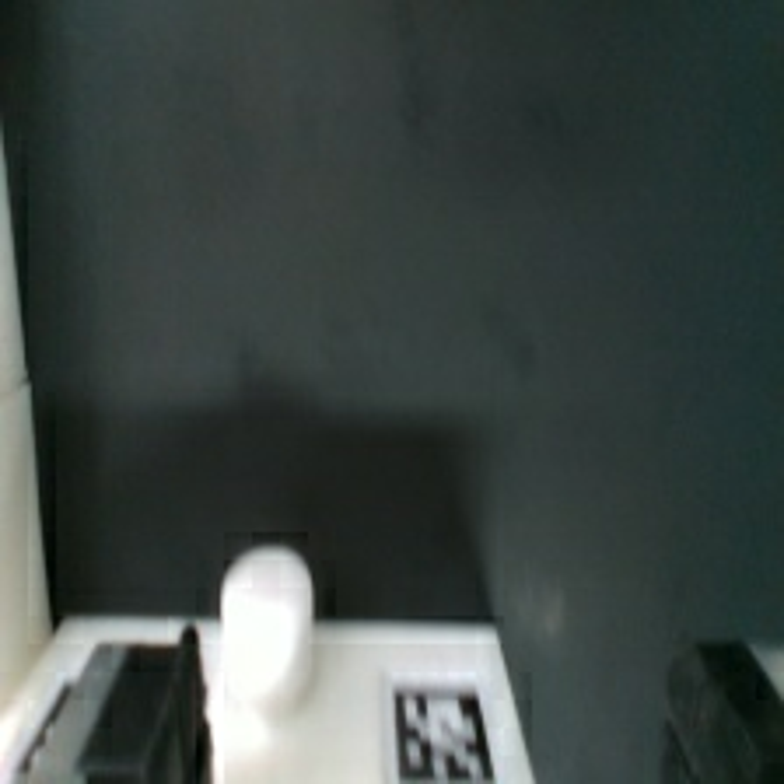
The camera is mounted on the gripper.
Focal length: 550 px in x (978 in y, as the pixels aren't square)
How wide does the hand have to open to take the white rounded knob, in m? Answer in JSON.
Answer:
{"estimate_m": 0.018}
